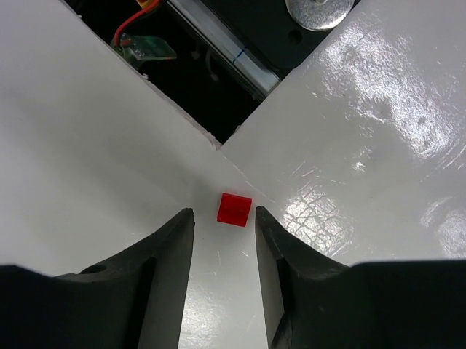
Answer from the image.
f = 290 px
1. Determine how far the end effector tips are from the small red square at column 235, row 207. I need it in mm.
About 11mm
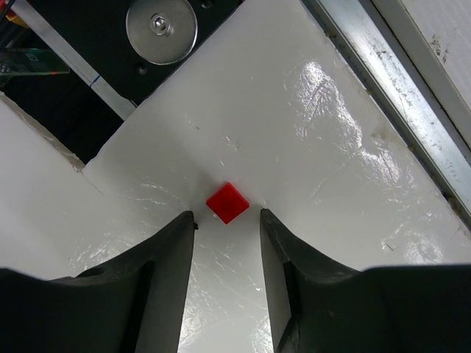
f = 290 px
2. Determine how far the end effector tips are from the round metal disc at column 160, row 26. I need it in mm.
About 91mm
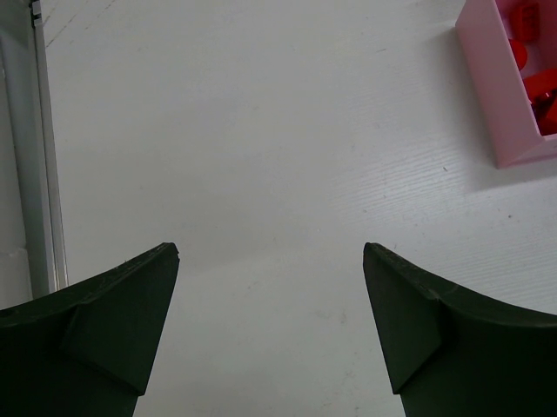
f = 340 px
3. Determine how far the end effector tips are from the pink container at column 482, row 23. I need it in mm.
About 311mm
